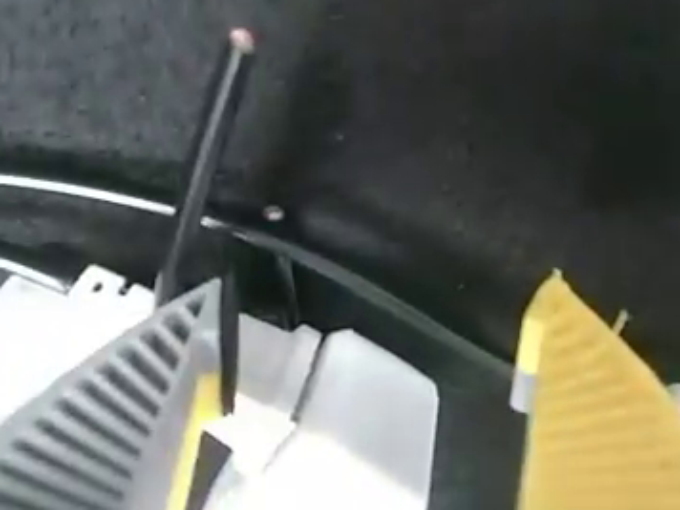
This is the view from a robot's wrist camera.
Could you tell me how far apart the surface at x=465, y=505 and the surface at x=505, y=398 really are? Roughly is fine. 1 inch
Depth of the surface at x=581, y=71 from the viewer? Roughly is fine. 5 inches
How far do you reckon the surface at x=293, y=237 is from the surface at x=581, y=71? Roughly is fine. 2 inches
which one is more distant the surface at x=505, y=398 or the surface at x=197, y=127 The surface at x=505, y=398
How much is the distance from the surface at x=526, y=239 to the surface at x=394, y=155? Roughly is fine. 1 inch
